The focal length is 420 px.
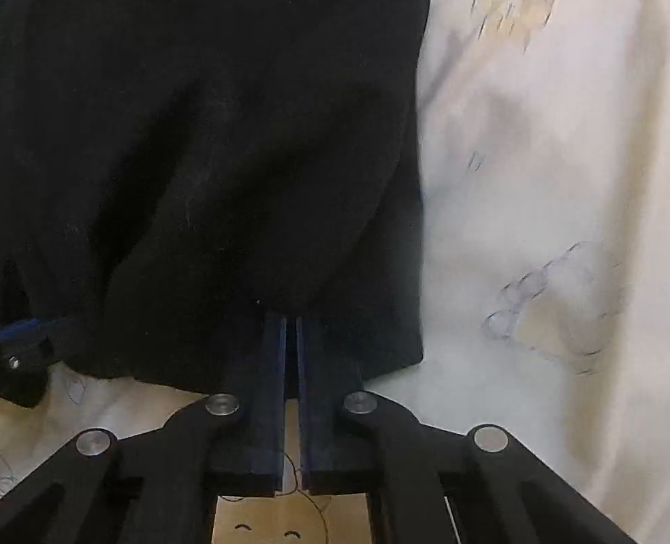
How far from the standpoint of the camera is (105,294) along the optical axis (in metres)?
0.178

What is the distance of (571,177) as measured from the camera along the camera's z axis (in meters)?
0.143

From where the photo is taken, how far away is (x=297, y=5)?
7.41 inches

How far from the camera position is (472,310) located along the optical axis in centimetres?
14.7

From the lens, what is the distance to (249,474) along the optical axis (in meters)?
0.069

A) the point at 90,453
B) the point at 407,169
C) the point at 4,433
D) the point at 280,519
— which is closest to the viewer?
the point at 90,453

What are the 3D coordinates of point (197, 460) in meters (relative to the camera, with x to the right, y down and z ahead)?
(-0.023, 0.034, 0.066)

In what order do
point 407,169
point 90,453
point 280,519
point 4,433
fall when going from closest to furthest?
point 90,453
point 280,519
point 407,169
point 4,433

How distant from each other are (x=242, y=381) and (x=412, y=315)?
0.080m

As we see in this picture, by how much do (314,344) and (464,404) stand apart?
6.3cm

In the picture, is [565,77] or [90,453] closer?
[90,453]

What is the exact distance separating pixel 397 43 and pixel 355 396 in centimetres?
15.8

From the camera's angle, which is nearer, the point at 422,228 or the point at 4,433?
the point at 422,228

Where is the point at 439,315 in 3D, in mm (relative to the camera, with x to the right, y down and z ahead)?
(39, 17, 153)

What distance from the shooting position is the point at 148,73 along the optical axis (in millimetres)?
207

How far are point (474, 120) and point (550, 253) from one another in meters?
0.068

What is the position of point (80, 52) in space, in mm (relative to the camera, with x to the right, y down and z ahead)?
(-181, -153, 226)

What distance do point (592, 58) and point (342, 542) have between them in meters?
0.228

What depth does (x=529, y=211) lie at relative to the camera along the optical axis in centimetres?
14.8

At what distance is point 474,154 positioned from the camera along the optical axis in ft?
0.538

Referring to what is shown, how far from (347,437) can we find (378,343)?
2.80 inches

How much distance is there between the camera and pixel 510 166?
6.17 inches
